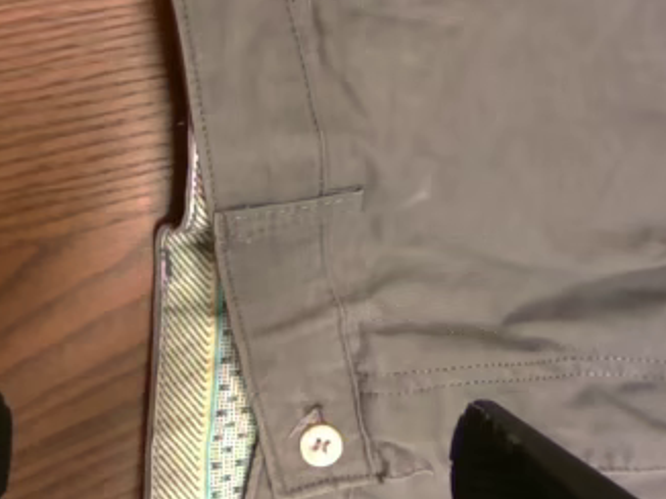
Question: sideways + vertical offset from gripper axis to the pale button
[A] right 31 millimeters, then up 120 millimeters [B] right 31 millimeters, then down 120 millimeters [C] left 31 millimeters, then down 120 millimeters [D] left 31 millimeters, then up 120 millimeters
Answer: B

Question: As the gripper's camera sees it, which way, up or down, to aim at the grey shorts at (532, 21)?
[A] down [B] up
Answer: B

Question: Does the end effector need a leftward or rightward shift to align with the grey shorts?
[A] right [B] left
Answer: A

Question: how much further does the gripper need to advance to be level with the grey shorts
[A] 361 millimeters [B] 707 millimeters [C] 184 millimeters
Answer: C

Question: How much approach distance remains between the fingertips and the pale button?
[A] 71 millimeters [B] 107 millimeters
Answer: B

